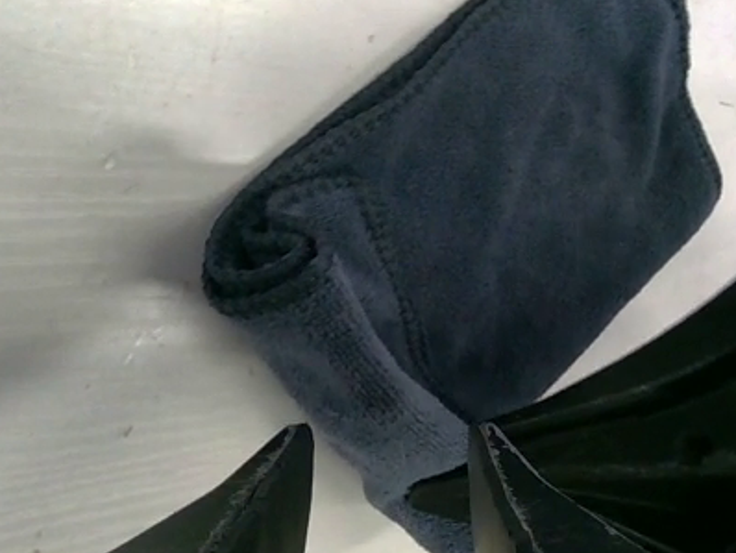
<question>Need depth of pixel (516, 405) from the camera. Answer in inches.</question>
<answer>10.4 inches</answer>
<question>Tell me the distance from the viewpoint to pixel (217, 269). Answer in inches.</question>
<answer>6.9 inches</answer>
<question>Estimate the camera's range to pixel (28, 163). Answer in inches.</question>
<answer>6.0 inches</answer>
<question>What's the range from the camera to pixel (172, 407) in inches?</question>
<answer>7.5 inches</answer>
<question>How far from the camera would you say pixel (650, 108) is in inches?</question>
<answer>10.3 inches</answer>
